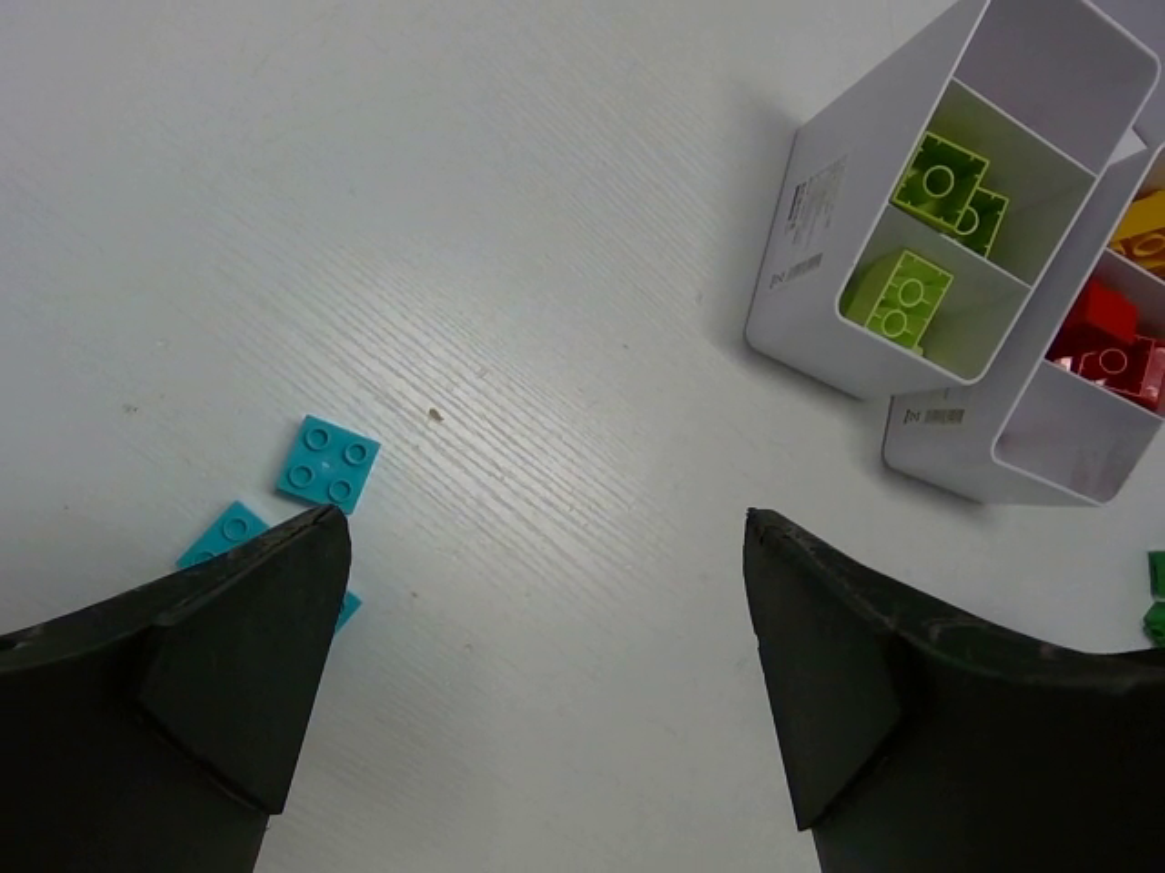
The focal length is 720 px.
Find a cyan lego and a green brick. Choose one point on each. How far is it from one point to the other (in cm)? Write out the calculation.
Cyan lego: at (330, 459), depth: about 28.6 cm
Green brick: at (896, 299), depth: about 34.0 cm
Gap across the image: about 26.4 cm
Depth gap = 34.0 - 28.6 = 5.4 cm
Distance = sqrt(gap across the image^2 + depth gap^2) = sqrt(26.4^2 + 5.4^2) = 26.9 cm
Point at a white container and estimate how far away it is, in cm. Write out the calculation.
Position in the image: (1033, 82)
Opposite edges: (819, 115), (1054, 253)
Span in the image = sqrt((1054 - 819)^2 + (253 - 115)^2) = 273 px
Physical span: about 13.6 cm
Distance from the camera = focal length * physical span / span in the image = 720 * 13.6 / 273 = 35.9 cm
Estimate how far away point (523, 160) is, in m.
0.346
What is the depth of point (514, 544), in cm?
32.9
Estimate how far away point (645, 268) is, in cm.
36.6
